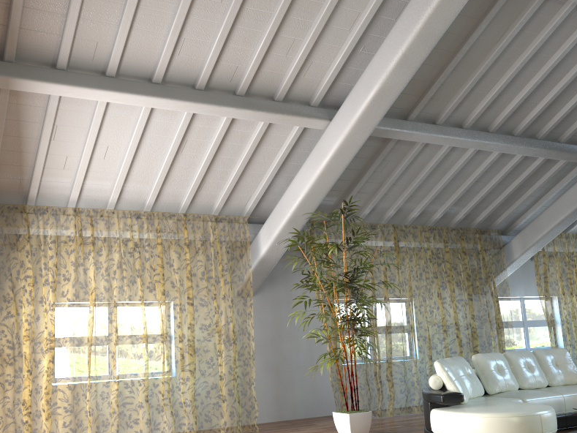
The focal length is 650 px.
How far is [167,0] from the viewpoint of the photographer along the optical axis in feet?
17.6

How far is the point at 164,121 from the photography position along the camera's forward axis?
21.2 feet

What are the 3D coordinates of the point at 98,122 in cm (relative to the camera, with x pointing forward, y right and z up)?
(612, -181, 89)

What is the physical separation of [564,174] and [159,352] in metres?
7.99

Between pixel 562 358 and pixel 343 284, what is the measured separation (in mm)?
2641

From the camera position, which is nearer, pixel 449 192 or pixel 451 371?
pixel 451 371

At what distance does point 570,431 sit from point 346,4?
469cm

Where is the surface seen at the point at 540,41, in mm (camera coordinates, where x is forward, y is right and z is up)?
(7002, 2634, 1835)

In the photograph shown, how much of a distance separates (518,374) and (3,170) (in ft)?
18.9

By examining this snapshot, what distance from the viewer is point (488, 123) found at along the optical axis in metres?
8.03

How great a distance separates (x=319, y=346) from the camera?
909 cm

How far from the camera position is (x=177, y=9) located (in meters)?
5.43

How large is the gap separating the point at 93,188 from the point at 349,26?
3157 mm

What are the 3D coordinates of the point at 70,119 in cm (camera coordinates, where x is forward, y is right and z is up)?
(608, -206, 92)

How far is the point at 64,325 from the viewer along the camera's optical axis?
522 inches

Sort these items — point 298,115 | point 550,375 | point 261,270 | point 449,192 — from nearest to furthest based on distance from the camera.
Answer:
1. point 298,115
2. point 550,375
3. point 261,270
4. point 449,192

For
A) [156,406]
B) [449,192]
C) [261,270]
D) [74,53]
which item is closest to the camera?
[74,53]

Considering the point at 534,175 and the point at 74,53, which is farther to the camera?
the point at 534,175

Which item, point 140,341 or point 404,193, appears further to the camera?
point 140,341

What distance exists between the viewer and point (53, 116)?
591 centimetres

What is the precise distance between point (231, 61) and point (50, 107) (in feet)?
5.61

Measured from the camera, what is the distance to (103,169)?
6.75 m

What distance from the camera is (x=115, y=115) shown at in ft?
20.3
